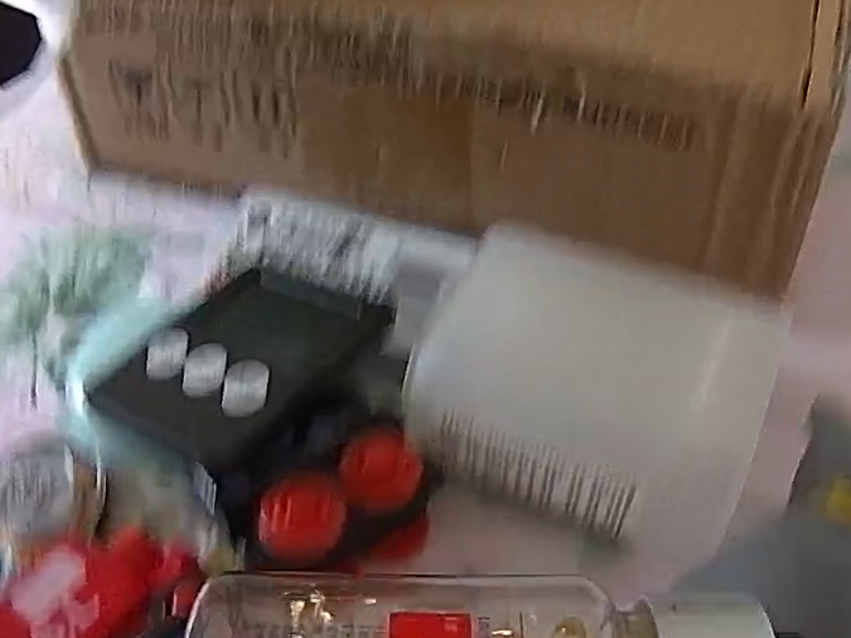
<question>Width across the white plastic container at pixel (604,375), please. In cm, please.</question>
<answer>~8.2 centimeters</answer>
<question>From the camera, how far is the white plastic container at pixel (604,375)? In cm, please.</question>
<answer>~21.7 centimeters</answer>
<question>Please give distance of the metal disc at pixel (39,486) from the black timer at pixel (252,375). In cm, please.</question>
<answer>~7.1 centimeters</answer>
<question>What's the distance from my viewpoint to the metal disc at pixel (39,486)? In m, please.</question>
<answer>~0.230 meters</answer>
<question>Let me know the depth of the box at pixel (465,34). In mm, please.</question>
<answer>~232 millimeters</answer>
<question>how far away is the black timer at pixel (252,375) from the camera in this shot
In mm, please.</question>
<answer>~217 millimeters</answer>
